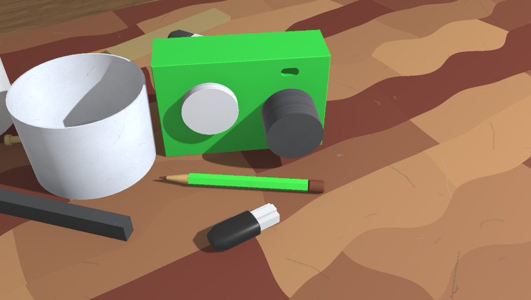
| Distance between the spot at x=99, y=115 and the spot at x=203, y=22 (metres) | 0.170m |
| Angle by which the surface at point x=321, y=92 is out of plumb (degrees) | 0° |
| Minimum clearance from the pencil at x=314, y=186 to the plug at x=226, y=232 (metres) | 0.018m |
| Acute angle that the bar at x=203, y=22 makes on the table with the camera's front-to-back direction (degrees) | 46° |
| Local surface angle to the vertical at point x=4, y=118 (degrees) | 0° |
